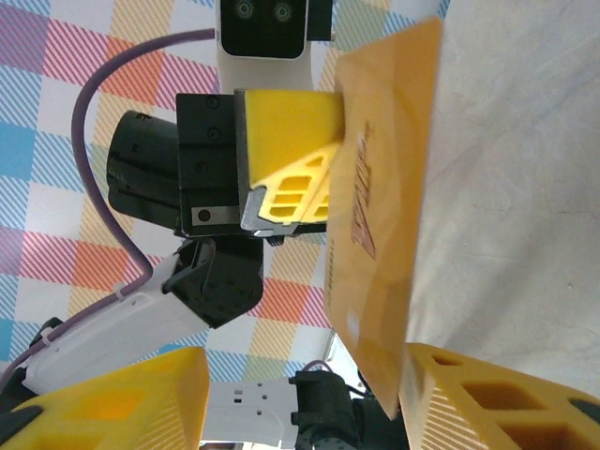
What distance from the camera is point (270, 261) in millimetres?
722

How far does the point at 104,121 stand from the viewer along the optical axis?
2.024 feet

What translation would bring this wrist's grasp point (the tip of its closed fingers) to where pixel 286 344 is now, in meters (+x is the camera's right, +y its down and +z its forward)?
(-0.021, 0.213, 0.679)

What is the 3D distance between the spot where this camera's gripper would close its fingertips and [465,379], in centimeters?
3.9

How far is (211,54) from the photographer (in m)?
0.62

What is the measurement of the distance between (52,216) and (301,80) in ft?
2.07

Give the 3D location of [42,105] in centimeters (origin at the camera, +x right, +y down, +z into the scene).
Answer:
(-41.6, -19.9, 60.0)

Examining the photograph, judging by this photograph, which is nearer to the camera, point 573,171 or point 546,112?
point 573,171

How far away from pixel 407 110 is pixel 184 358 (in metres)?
0.07

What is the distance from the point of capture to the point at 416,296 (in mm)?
501

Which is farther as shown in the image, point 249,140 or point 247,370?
point 247,370

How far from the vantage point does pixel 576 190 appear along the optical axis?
0.998 ft

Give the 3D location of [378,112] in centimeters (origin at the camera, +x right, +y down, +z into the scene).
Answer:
(1.9, -2.6, 8.3)

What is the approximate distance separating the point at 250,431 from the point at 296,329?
0.38m

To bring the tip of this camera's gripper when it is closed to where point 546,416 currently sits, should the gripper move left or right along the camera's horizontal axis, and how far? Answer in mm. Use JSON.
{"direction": "right", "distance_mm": 38}

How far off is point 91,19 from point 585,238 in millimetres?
713

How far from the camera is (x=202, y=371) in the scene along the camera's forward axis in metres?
0.09

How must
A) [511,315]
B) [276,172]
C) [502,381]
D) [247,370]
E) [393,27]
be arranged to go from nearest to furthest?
[502,381] < [276,172] < [511,315] < [393,27] < [247,370]

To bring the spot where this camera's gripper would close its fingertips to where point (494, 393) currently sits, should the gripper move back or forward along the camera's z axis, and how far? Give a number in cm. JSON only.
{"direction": "back", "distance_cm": 2.2}

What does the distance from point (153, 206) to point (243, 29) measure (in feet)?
0.44

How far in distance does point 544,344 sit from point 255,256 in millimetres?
250

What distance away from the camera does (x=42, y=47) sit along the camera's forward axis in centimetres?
58.1

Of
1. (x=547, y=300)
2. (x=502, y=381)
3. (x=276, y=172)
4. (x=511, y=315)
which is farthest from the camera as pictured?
(x=511, y=315)

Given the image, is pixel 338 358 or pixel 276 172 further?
pixel 338 358

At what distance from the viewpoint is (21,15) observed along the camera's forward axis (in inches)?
22.33

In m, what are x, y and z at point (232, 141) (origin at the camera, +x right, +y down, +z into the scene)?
(-0.030, -0.040, 0.174)

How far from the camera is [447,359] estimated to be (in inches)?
3.15
